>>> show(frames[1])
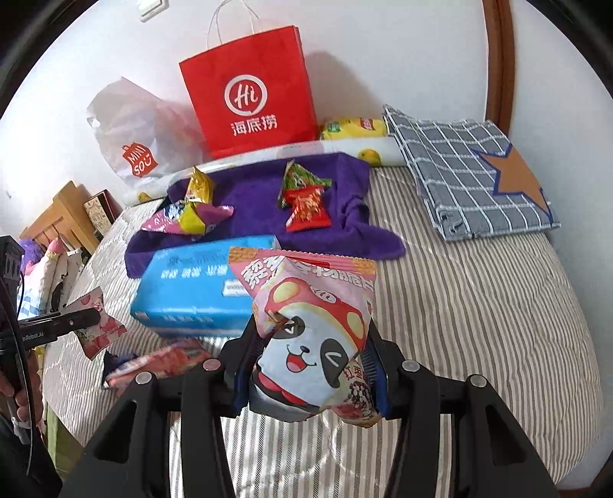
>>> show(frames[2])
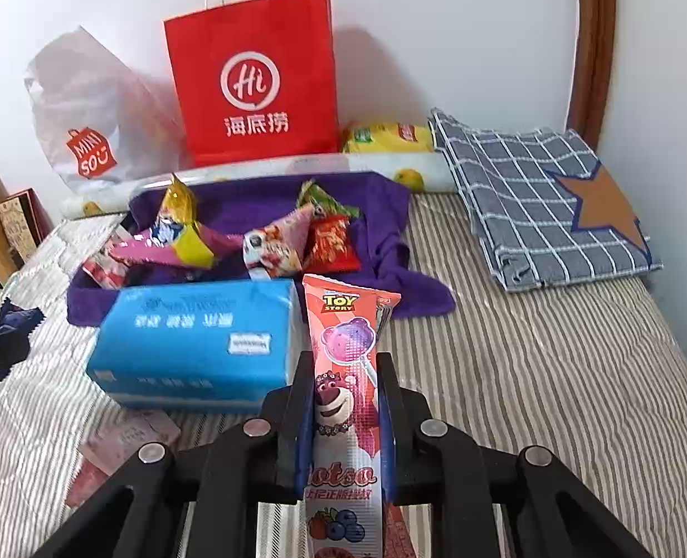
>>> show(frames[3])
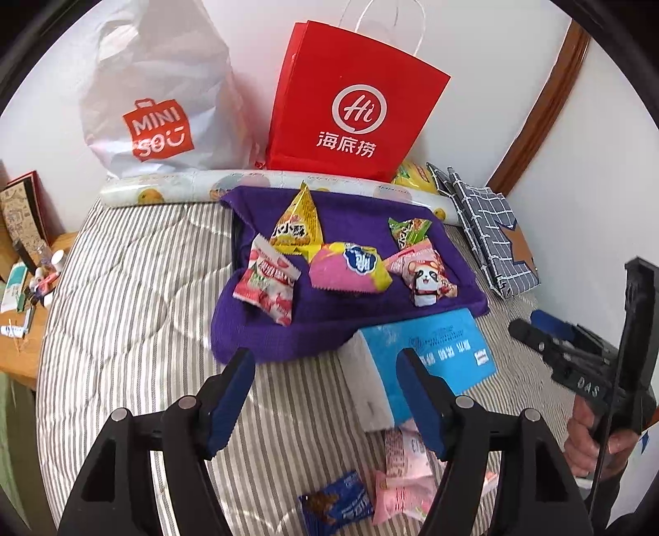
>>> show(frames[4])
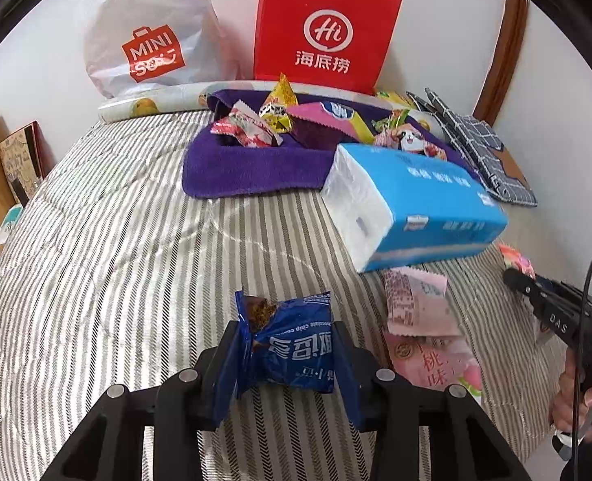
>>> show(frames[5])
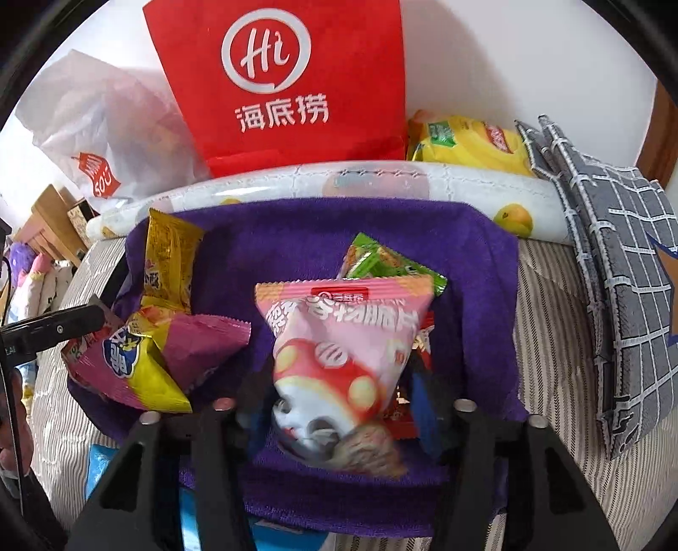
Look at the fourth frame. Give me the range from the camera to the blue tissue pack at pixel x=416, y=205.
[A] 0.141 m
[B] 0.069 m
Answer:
A
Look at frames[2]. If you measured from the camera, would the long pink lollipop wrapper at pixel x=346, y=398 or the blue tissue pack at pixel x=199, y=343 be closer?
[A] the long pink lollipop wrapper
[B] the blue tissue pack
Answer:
A
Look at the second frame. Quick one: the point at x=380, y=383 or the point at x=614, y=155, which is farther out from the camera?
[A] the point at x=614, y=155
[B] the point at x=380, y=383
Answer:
A
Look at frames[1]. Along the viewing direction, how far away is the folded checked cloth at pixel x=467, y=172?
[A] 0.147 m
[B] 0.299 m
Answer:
B
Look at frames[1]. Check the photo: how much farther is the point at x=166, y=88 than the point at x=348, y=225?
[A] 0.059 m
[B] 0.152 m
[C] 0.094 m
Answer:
B
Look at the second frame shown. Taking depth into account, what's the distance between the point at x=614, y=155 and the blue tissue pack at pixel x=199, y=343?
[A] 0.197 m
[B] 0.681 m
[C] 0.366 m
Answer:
B
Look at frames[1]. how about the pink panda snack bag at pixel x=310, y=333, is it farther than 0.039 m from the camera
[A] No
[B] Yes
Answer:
B
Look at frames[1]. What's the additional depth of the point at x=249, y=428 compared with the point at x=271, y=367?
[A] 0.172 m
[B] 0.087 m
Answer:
B
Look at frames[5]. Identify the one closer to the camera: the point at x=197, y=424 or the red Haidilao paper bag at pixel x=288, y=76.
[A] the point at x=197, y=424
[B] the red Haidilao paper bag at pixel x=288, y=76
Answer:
A
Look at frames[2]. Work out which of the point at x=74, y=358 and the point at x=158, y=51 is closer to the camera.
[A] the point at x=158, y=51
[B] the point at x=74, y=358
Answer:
B
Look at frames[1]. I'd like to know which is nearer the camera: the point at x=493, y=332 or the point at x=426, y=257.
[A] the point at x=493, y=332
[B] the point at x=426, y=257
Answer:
A
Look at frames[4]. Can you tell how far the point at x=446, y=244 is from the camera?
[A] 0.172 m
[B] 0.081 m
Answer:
A
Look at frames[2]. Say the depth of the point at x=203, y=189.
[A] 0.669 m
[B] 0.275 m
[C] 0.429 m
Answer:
C
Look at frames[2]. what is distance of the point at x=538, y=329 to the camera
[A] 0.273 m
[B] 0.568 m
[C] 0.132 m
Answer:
A
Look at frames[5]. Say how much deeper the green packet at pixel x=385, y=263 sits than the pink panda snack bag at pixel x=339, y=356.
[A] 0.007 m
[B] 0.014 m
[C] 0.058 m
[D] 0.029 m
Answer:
C
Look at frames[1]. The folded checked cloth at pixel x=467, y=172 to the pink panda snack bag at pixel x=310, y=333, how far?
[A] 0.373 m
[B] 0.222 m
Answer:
A
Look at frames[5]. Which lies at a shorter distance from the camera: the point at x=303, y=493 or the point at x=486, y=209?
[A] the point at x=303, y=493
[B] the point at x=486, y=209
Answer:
A
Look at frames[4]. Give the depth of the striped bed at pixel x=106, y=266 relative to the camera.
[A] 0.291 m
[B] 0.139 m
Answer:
B
